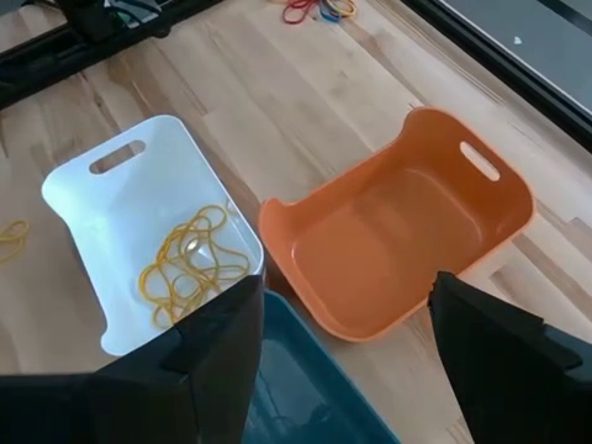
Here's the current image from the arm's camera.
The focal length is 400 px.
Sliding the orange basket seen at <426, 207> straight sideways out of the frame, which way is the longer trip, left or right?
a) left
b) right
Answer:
a) left
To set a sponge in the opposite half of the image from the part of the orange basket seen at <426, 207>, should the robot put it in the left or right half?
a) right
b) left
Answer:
b) left
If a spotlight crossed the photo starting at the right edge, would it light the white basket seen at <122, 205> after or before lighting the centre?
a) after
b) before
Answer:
a) after
